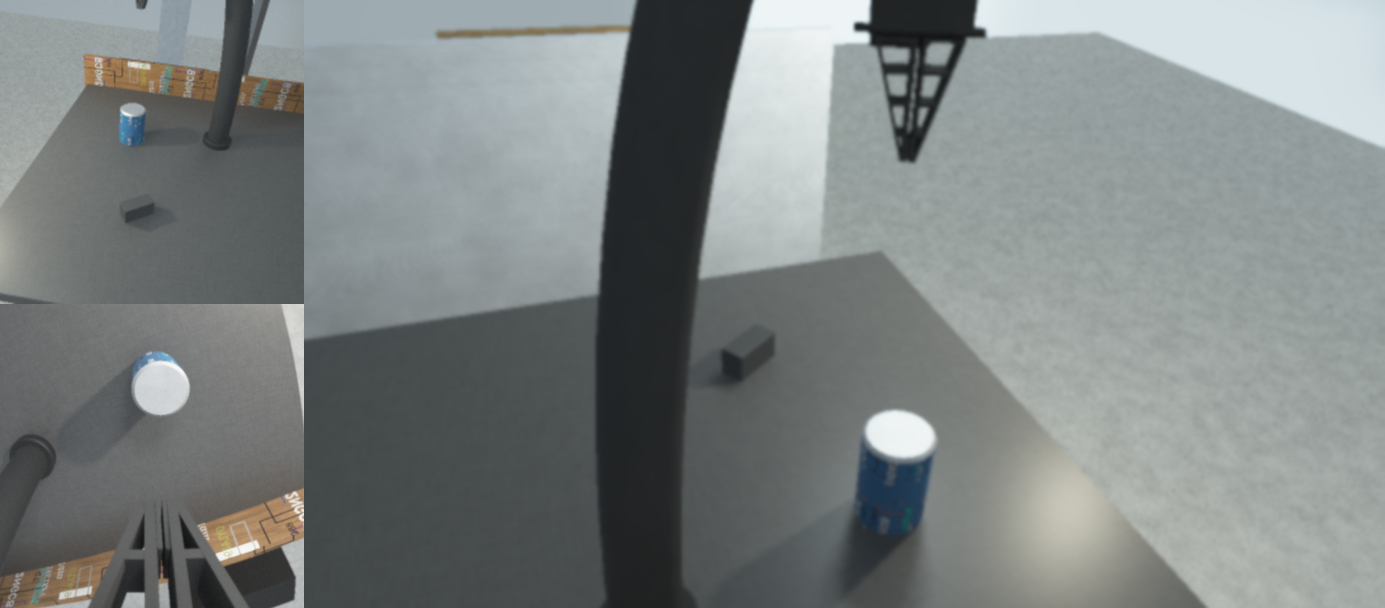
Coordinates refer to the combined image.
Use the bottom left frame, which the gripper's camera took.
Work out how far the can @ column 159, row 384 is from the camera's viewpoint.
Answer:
~0.349 metres.
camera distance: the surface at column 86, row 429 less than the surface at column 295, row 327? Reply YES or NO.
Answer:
YES.
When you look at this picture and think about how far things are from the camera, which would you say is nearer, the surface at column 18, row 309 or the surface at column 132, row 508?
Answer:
The surface at column 18, row 309.
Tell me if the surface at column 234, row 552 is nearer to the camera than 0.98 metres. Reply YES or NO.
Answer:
YES.
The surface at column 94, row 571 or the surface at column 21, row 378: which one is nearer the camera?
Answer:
The surface at column 21, row 378.
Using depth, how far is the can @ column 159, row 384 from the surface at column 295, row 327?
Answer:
~1.230 metres.
